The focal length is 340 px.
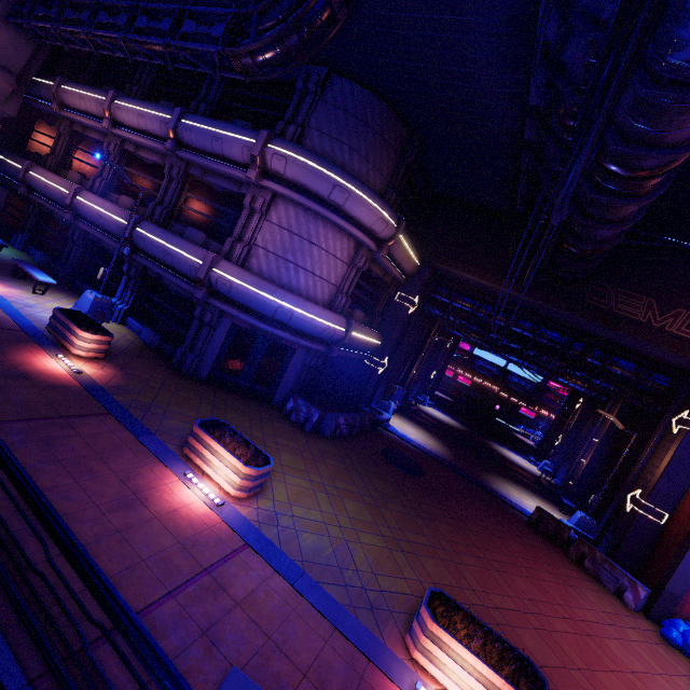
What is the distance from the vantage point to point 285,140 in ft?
39.2

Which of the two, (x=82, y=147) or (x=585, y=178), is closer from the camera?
(x=585, y=178)

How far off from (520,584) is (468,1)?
15.4 meters

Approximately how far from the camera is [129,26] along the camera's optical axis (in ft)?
40.1

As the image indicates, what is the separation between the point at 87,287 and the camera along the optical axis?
1666 cm

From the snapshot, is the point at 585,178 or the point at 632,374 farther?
the point at 632,374

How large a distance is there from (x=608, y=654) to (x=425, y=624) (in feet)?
22.3

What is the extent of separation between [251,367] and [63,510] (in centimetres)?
875

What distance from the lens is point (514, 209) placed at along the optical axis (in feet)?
53.2

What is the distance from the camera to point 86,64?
18.7 m

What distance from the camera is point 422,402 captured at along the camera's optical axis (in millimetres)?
33531

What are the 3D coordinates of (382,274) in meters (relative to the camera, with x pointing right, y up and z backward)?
(1.91, 3.63, -17.73)

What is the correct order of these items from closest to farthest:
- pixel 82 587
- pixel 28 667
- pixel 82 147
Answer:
pixel 28 667 < pixel 82 587 < pixel 82 147

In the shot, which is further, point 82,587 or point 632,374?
point 632,374

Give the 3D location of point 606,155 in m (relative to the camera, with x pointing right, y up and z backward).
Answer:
(5.94, 4.30, -7.84)

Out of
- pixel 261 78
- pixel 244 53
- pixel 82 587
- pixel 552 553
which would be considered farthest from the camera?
pixel 552 553

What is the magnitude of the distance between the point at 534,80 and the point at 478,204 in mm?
11455

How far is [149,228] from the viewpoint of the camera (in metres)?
14.1

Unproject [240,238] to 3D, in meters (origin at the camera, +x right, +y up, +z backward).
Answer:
(-3.99, 4.07, -13.23)

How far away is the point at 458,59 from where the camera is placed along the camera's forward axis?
9.73 metres

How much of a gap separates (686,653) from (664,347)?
33.7 ft

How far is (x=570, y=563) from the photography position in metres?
13.4

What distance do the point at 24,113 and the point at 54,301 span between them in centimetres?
1533
